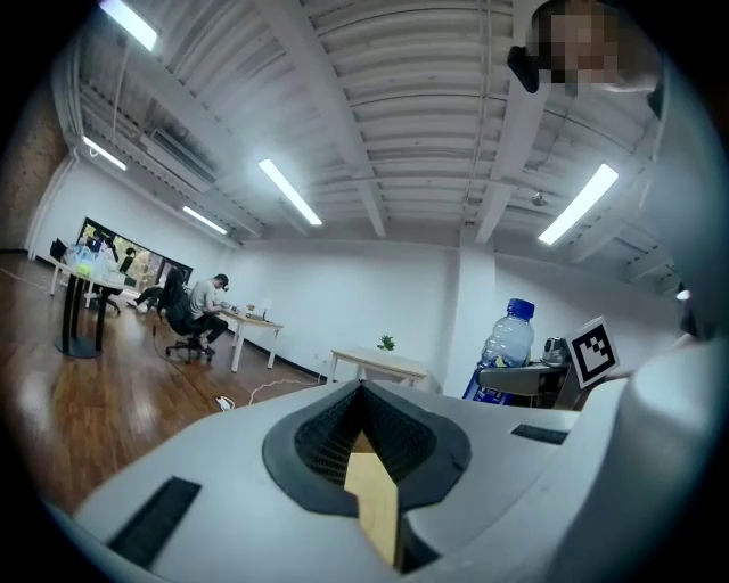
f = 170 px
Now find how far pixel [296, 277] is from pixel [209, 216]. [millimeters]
around 3238 mm
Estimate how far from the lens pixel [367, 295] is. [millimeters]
around 2776 mm
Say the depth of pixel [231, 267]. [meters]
around 4.196 m
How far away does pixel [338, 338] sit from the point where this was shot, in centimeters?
around 274.3 cm
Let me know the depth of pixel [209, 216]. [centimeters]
around 345.2 cm
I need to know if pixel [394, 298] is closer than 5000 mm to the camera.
yep
